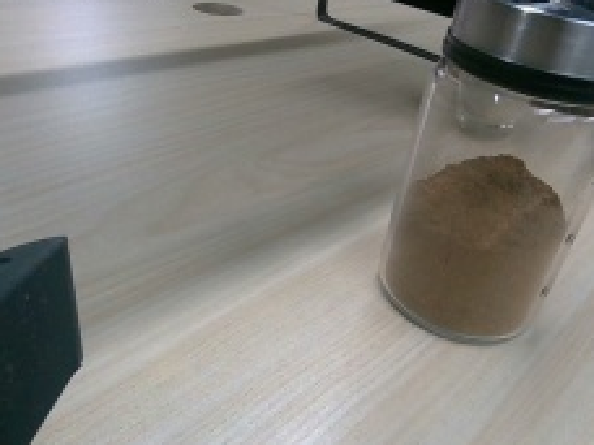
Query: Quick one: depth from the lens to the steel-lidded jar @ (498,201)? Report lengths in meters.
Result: 0.170 m.
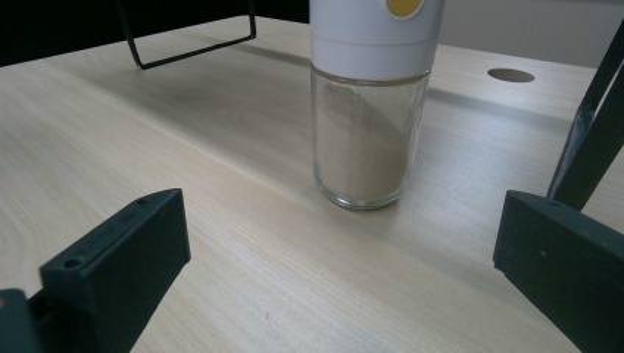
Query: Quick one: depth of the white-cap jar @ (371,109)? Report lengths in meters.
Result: 0.132 m.
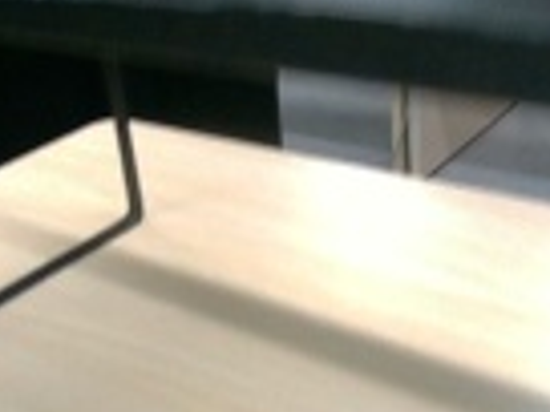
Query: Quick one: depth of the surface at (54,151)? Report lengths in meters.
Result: 0.577 m.
